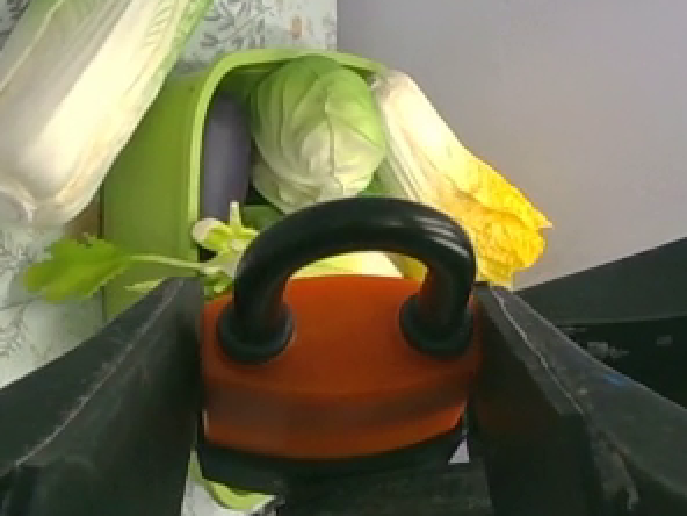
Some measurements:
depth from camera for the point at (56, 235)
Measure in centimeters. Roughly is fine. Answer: 50 cm
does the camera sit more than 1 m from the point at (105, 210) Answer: No
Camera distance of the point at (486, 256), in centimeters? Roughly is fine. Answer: 70 cm
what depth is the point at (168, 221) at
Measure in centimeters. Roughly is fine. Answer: 49 cm
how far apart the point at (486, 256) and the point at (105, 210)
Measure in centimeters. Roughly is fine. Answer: 30 cm
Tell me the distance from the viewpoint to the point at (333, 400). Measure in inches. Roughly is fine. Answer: 5 in
